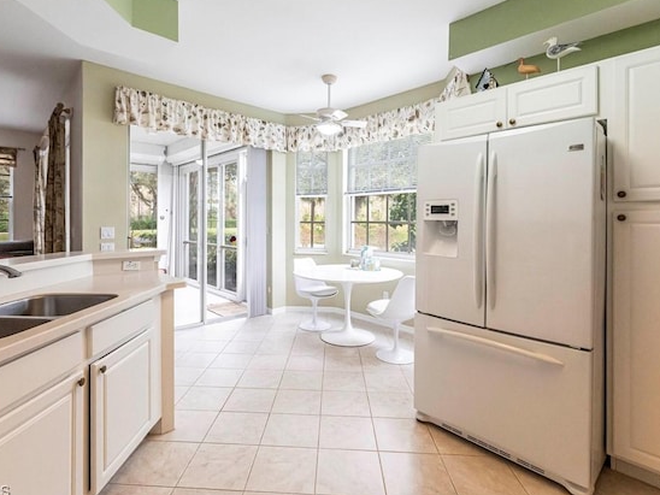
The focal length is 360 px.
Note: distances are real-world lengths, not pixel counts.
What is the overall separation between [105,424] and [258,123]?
12.2 feet

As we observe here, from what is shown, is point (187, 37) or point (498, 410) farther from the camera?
point (187, 37)

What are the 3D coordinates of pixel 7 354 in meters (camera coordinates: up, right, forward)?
(-0.31, -0.93, 0.97)

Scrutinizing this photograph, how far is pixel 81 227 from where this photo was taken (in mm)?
3080

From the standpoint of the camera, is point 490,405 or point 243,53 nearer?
point 490,405

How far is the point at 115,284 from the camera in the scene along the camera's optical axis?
1983mm

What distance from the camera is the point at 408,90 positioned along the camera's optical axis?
3.95 meters

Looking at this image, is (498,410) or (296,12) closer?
(498,410)

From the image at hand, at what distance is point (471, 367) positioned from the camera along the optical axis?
6.71 feet

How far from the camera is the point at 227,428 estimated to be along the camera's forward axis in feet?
7.15

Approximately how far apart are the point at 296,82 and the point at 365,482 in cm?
350

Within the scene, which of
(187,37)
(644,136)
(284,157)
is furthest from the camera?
(284,157)

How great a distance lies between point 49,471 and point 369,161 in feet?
13.4

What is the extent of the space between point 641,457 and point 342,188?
3.69 meters

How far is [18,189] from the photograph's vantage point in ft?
18.2

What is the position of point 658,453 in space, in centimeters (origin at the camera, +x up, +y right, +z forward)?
(-96, 153, 175)

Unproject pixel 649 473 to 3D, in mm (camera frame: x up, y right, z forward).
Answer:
(-1122, 1579, 1845)

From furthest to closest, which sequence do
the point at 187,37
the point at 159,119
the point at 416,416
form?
the point at 159,119 → the point at 187,37 → the point at 416,416

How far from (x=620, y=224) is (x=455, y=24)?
1.81 metres

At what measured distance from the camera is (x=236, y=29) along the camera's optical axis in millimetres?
2671

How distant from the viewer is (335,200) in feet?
15.7

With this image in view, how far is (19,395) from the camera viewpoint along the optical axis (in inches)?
41.3

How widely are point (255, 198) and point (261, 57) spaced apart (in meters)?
1.84
